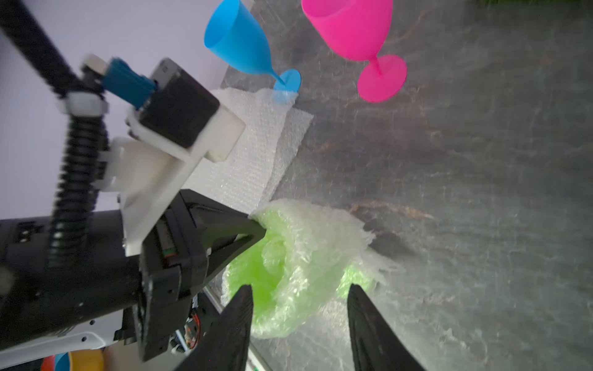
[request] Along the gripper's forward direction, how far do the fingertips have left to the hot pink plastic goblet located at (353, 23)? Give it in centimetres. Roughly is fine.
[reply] 18
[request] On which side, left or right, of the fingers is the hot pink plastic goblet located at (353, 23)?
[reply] right
